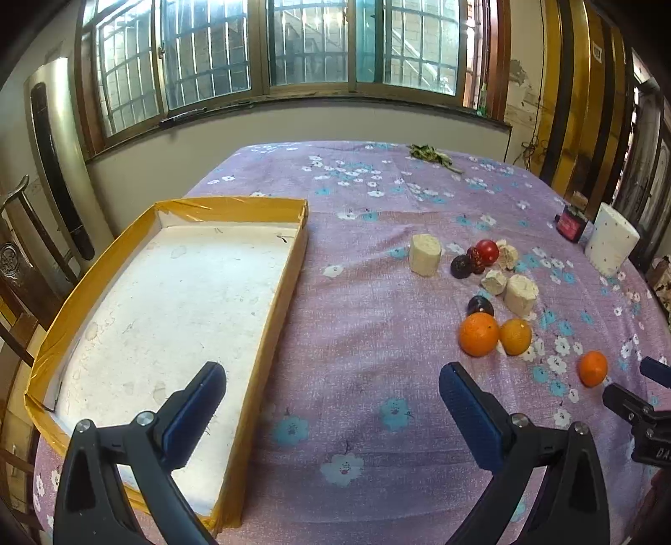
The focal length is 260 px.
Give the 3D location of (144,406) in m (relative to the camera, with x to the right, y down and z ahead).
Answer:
(-0.144, 0.090, 0.144)

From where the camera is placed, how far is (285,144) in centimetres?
60.5

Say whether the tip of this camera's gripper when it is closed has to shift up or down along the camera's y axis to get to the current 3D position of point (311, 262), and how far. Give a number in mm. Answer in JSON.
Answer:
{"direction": "up", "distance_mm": 62}

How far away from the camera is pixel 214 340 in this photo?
0.637ft

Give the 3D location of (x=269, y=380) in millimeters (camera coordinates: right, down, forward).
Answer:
(-45, 66, 175)

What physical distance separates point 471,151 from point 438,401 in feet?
4.80

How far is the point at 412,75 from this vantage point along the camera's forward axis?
39.86 inches

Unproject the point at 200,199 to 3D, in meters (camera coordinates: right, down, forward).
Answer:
(-0.171, -0.117, 0.292)

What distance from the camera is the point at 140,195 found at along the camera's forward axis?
4.244ft

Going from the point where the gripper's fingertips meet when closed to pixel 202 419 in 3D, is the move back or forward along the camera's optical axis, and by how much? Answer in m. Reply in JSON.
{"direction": "back", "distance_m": 0.050}

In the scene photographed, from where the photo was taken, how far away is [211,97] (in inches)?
41.23

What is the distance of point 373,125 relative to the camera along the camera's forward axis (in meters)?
1.09

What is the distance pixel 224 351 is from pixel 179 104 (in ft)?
5.77

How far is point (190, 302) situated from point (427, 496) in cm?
25.1

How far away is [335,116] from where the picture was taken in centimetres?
107.0

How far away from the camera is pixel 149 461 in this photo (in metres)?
0.04

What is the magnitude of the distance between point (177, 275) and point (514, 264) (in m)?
0.38

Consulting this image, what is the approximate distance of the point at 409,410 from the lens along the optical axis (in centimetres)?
15.7

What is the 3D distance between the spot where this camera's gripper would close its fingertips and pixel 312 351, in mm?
64

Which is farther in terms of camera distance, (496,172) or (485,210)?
(496,172)

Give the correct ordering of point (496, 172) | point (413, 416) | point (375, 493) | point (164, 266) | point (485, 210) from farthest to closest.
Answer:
point (496, 172) > point (485, 210) > point (164, 266) > point (413, 416) > point (375, 493)

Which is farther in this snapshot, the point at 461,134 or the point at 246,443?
the point at 461,134

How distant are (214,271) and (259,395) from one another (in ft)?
0.52

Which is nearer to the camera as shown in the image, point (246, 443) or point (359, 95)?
point (246, 443)

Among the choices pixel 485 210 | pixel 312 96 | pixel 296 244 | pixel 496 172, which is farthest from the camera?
pixel 312 96

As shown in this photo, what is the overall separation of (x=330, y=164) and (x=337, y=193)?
13.9cm

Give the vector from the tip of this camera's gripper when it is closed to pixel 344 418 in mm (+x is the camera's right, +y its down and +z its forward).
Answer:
(9, 51, 24)
